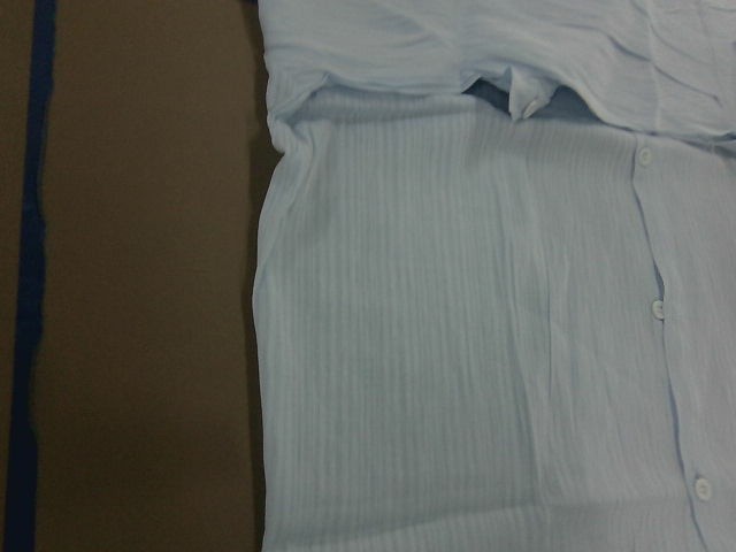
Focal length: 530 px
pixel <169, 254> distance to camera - 0.250 meters
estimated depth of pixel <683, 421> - 0.334 meters
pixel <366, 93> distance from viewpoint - 0.310 meters
